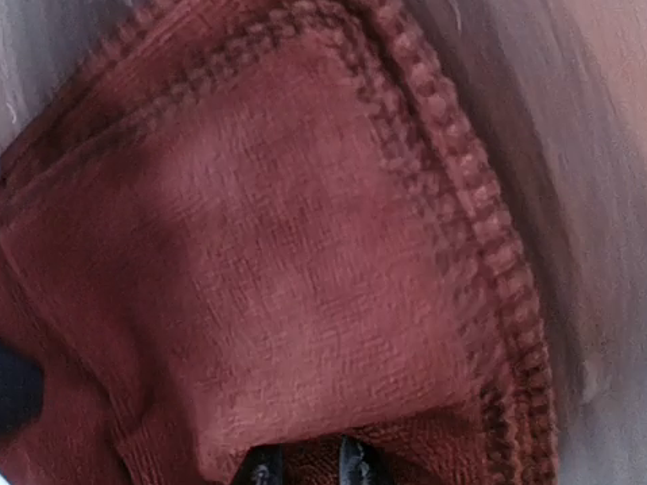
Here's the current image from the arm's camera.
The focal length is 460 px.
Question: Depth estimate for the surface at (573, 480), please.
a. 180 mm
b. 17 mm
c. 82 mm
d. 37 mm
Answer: c

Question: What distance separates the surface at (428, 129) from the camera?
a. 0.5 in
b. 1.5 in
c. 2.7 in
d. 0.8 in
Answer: c

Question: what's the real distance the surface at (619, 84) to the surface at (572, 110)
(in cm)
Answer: 1.0 cm

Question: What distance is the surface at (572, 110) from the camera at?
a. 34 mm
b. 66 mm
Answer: b

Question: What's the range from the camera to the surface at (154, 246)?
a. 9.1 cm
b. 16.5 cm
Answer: a

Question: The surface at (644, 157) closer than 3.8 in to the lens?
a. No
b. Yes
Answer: b

